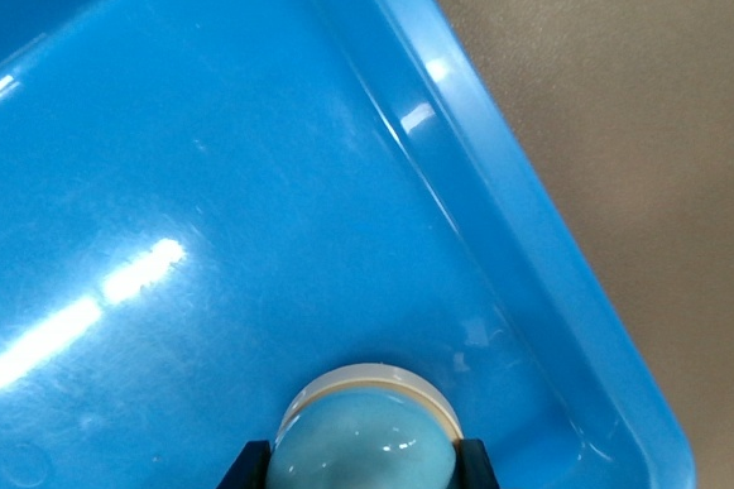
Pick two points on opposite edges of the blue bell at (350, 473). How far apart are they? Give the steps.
Physical size: about 5.2 cm
Edge pixels: (267, 473), (455, 473)
Apparent size = 455 - 267 = 188 px
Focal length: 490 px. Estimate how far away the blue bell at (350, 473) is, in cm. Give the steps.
Distance from the camera = focal length * physical size / apparent size = 490 * 5.2 / 188 = 13.6 cm
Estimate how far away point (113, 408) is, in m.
0.169
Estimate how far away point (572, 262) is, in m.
0.136
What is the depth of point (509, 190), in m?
0.132
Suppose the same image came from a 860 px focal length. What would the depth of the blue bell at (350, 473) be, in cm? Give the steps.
Distance from the camera = focal length * physical size / apparent size = 860 * 5.2 / 188 = 23.8 cm
